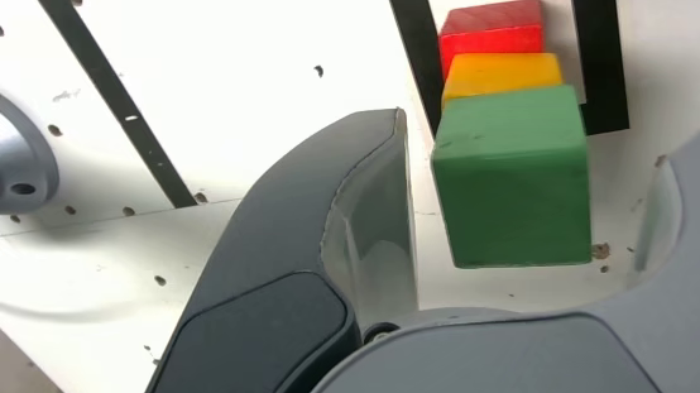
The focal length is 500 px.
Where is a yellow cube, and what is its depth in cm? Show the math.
Location: (475, 73)
Endpoints: (447, 81), (557, 60)
Span in pixels = sqrt((557 - 447)**2 + (81 - 60)**2) = 112 px
Physical span ~ 4.0 cm
Depth = focal length * physical span / span in pixels = 500 * 4.0 / 112 = 17.9 cm
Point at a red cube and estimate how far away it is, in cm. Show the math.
Location: (507, 27)
Endpoints: (440, 45), (542, 30)
Span in pixels = sqrt((542 - 440)**2 + (45 - 30)**2) = 103 px
Physical span ~ 4.0 cm
Depth = focal length * physical span / span in pixels = 500 * 4.0 / 103 = 19.4 cm
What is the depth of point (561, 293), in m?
0.307
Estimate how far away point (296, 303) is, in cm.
7.0
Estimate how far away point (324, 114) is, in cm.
27.3
